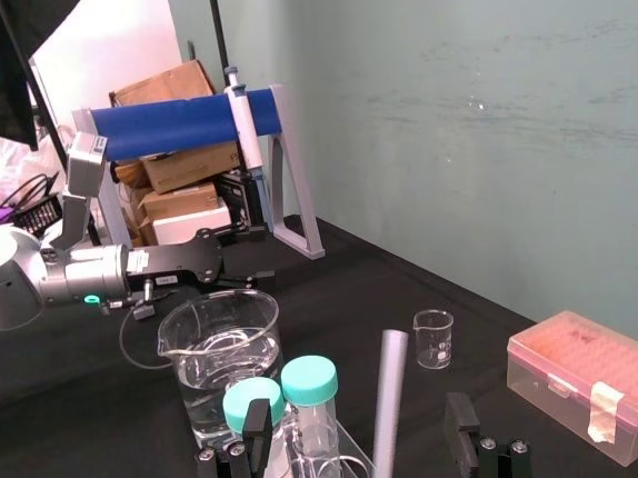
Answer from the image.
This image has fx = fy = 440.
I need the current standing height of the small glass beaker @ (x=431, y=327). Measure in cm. It's 4.9 cm tall.
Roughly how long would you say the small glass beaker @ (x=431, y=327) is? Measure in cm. Estimated 6.0 cm.
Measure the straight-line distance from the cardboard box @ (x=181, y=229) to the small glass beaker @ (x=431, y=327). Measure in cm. Looks like 152.7 cm.
